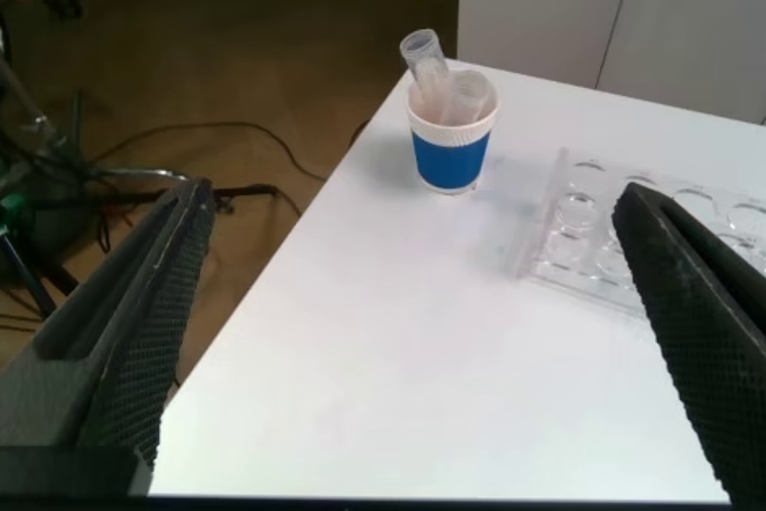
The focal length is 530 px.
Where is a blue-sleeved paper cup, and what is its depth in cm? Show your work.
Pixel: (448, 145)
Opposite edges: (413, 139), (487, 141)
Apparent span = sqrt((487 - 413)**2 + (141 - 139)**2) = 74 px
Actual span ~ 6.2 cm
Depth = focal length * actual span / apparent span = 530 * 6.2 / 74 = 44.4 cm
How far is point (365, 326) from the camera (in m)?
0.417
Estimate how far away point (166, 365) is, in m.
0.093
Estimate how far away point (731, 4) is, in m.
1.116
